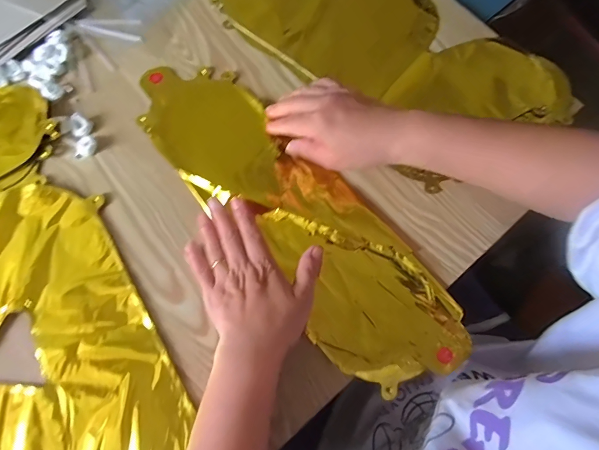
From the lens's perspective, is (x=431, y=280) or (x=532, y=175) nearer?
(x=532, y=175)

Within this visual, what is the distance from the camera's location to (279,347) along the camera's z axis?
311 mm

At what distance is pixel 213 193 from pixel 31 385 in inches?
9.60

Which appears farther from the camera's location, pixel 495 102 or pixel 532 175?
pixel 495 102

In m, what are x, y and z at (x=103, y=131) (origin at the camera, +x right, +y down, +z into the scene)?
(-0.221, -0.106, 0.426)

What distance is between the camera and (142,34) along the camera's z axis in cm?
47.1

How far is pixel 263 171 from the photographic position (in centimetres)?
41.2

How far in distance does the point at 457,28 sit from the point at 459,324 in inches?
14.98

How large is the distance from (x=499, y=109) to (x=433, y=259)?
0.22 meters

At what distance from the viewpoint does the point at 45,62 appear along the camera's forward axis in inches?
17.52

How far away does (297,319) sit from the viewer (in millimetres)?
330

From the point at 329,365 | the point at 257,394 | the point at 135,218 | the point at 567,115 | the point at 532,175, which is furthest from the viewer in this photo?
the point at 567,115

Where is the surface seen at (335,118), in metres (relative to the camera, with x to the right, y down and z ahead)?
(0.033, -0.098, 0.346)

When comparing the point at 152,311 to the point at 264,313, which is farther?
the point at 152,311

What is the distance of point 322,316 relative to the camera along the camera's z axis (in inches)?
14.64

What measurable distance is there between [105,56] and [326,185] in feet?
1.03

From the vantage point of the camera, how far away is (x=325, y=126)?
13.72 inches

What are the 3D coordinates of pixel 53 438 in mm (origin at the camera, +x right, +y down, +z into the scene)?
(-217, 188, 332)

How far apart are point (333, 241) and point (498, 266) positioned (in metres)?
1.13

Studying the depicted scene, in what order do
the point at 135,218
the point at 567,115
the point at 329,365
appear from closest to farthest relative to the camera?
the point at 329,365 < the point at 135,218 < the point at 567,115

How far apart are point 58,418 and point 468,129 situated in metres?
0.44

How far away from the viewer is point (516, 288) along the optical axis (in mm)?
1291

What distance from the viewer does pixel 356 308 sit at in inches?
14.85
